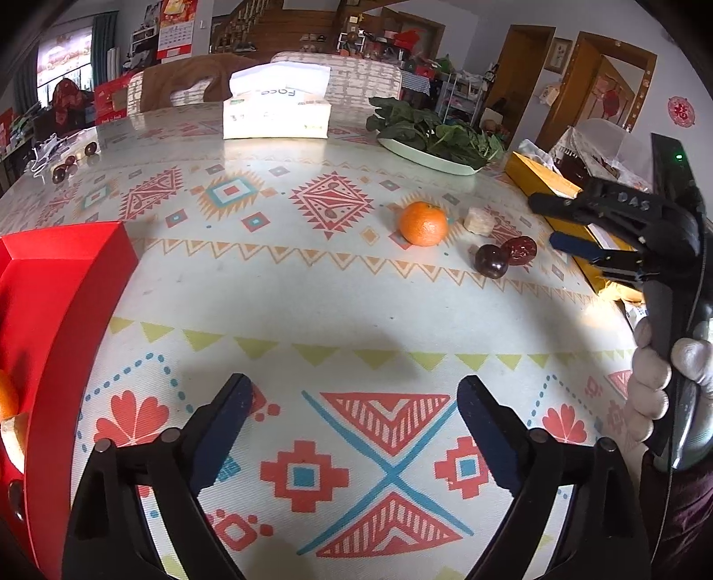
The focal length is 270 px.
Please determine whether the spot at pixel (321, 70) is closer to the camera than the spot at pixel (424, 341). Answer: Nope.
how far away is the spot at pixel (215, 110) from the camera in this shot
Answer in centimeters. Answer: About 38.7 centimeters.
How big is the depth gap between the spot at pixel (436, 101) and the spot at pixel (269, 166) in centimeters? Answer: About 276.3 centimeters.
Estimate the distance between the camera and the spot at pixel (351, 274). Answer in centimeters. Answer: About 17.5 centimeters.
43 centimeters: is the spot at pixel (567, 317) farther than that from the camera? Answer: Nope.
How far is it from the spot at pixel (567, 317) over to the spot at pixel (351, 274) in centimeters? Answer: About 19.9 centimeters.
